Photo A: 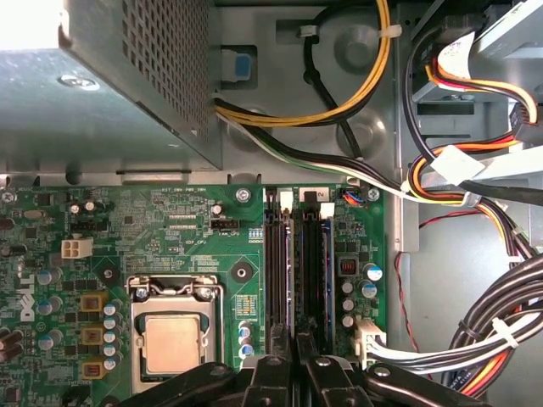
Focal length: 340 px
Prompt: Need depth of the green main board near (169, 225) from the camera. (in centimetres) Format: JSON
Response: {"result_cm": 18.8}

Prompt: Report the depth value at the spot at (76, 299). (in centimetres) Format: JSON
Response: {"result_cm": 18.6}

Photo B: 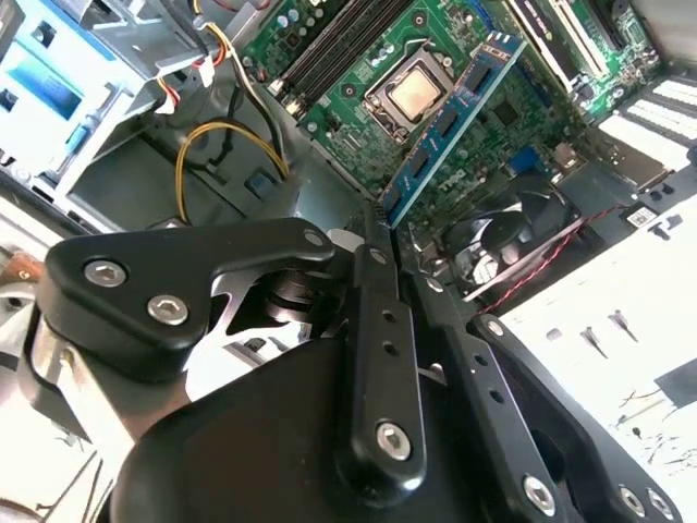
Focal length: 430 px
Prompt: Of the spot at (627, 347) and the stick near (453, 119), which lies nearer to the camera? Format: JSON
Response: {"result": "stick near (453, 119)"}

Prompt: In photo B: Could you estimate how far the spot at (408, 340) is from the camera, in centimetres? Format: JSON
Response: {"result_cm": 9.1}

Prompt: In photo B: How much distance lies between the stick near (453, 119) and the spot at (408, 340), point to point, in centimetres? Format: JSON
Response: {"result_cm": 9.5}

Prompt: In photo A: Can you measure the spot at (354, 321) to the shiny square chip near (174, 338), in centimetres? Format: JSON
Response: {"result_cm": 9.7}

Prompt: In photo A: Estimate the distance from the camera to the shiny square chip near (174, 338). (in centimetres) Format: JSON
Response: {"result_cm": 18.1}

